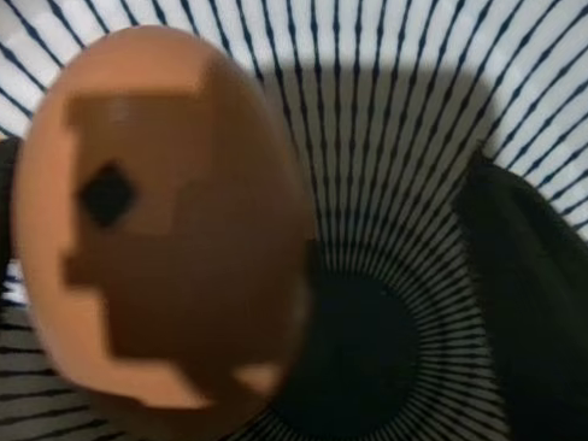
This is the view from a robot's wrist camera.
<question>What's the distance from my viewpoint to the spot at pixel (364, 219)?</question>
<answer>0.144 meters</answer>
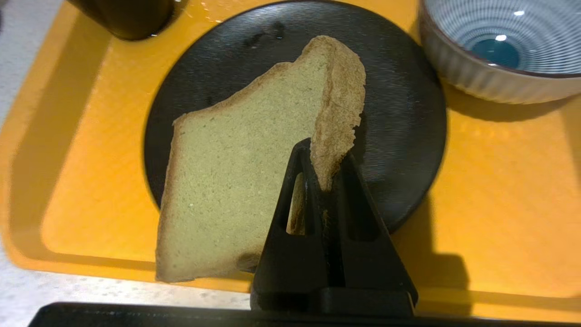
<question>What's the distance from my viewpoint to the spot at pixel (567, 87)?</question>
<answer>0.136 meters</answer>
